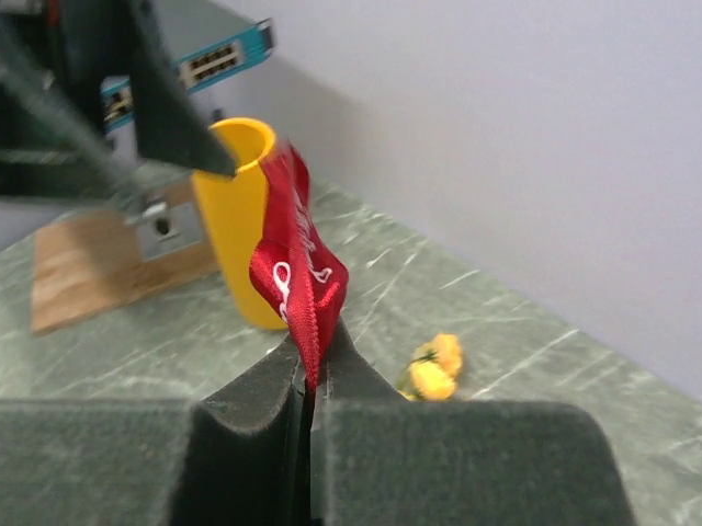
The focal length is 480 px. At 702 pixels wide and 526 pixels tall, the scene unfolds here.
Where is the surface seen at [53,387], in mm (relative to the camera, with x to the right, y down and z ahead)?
(-400, 167, 625)

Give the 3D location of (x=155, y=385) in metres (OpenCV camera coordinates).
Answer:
(-0.256, 0.160, 0.614)

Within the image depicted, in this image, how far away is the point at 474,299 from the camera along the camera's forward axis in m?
0.66

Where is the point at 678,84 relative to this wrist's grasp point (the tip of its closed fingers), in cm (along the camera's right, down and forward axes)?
(26.4, -15.7, 22.3)

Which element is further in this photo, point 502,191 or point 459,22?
point 502,191

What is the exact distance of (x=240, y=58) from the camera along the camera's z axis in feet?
1.77

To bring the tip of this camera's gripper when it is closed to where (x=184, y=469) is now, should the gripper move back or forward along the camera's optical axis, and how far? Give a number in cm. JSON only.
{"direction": "back", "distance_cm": 11.7}

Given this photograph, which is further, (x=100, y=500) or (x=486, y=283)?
(x=486, y=283)

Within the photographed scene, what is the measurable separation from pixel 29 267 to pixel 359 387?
0.86 m

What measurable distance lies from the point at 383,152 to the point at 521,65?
0.26 m

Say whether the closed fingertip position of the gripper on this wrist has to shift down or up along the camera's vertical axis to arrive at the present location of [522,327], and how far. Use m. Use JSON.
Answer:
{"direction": "down", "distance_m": 0.066}

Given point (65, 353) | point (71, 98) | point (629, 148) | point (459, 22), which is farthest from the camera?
point (65, 353)

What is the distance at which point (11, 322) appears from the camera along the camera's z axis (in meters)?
0.70

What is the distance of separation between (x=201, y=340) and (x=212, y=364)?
1.71 inches

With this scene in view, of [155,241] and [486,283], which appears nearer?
[486,283]

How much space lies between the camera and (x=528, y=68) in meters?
0.45

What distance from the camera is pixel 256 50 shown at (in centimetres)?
54.7

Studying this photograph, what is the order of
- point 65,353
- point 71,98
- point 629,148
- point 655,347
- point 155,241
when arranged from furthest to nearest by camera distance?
point 155,241 → point 65,353 → point 655,347 → point 629,148 → point 71,98

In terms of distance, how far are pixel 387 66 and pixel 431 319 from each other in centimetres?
32.8

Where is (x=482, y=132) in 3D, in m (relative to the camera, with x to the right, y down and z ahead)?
(0.147, -0.148, 0.538)

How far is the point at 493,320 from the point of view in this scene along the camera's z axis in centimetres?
63.5

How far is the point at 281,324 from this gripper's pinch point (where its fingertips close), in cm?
49.6

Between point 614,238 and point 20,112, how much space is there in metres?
0.52

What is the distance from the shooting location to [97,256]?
750 mm

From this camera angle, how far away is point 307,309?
106 mm

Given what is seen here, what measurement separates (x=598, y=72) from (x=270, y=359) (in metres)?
0.43

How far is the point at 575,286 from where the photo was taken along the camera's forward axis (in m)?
0.58
